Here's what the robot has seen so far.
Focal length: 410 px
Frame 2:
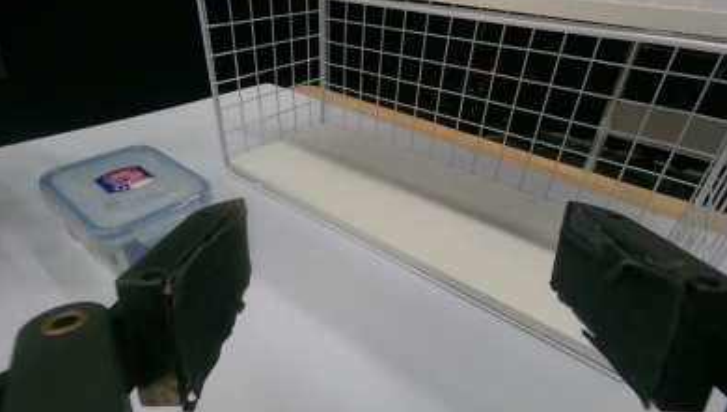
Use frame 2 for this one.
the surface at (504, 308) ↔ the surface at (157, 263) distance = 255 millimetres
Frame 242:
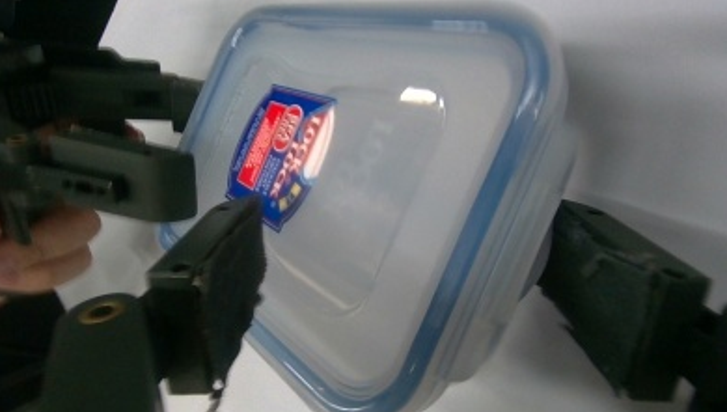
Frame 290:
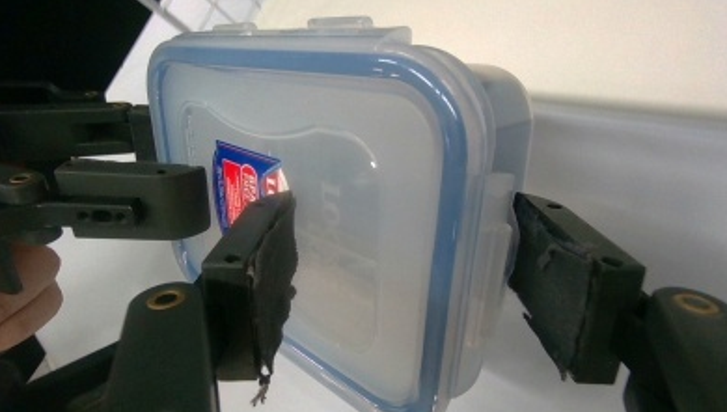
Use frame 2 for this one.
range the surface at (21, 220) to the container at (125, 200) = 139 millimetres
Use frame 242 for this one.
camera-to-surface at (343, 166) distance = 95 millimetres
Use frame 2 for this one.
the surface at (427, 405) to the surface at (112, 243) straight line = 222 millimetres
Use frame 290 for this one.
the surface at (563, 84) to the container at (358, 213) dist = 125 millimetres
